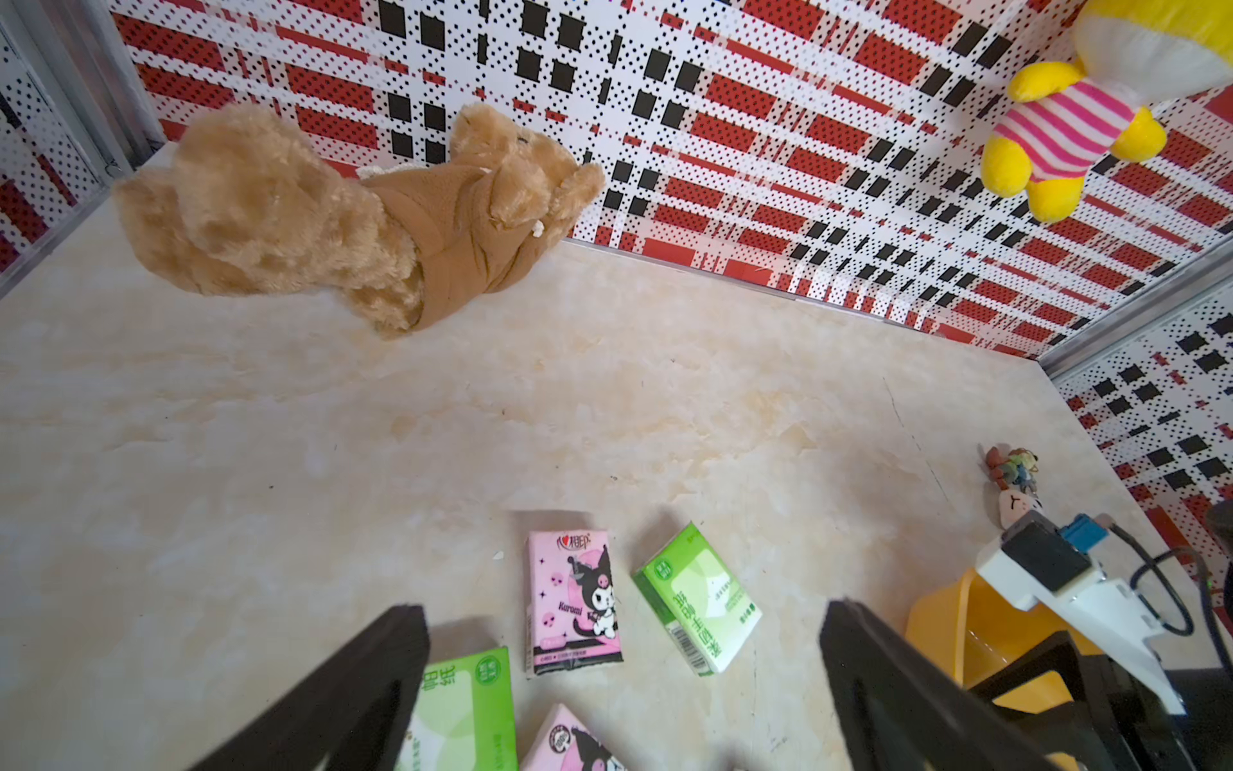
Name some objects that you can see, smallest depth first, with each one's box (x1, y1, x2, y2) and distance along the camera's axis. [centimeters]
1. brown teddy bear: [116, 104, 605, 335]; 19.0 cm
2. green white box: [396, 648, 518, 771]; 21.1 cm
3. pink Kuromi box: [527, 530, 623, 677]; 24.9 cm
4. green white box: [633, 522, 762, 676]; 27.7 cm
5. yellow plastic bin: [905, 570, 1102, 713]; 35.8 cm
6. small colorful figurine: [985, 446, 1038, 494]; 47.8 cm

